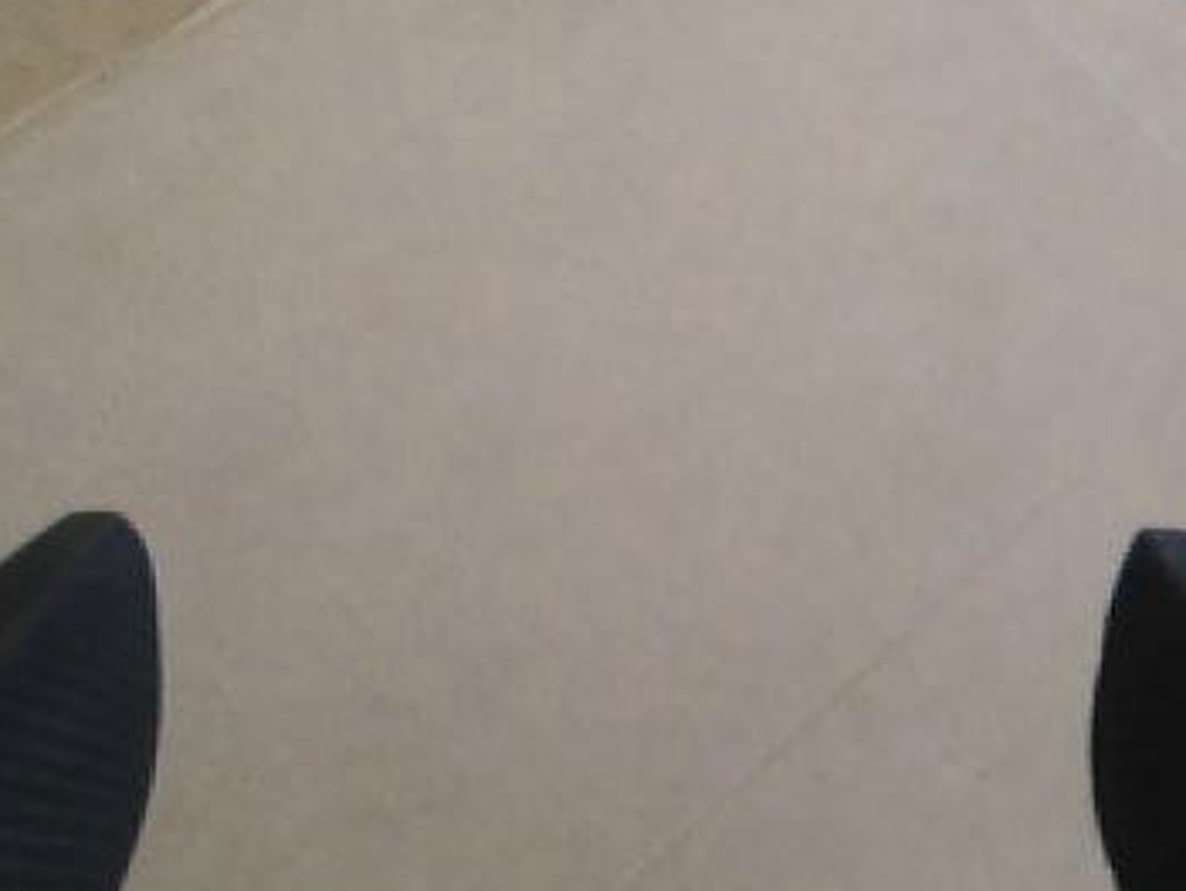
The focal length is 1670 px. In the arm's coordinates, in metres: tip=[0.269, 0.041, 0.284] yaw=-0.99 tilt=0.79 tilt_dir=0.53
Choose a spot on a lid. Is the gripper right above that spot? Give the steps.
Lid: pixel (652, 110)
Going straight down, the gripper lands at: (557, 833)
Offset right in the picture ~ 0.018 m
Offset up in the picture ~ 0.149 m
Picture right, in the arm's axes = (cos(yaw), sin(yaw)) = (cos(-0.99), sin(-0.99)) = (0.549, -0.836)
Picture up, in the arm's axes = (-sin(yaw), cos(yaw)) = (0.836, 0.549)
Move = offset right * picture right + offset up * picture up = 0.018 * (0.549, -0.836) + 0.149 * (0.836, 0.549) = (0.134, 0.067) m
Target = tip + move = (0.269, 0.041) + (0.134, 0.067) = (0.403, 0.108) m
Length of the move = sqrt(0.134**2 + 0.067**2) = 0.150 m
Lined up (within 0.02 m)? 0.150 >= 0.02, so no
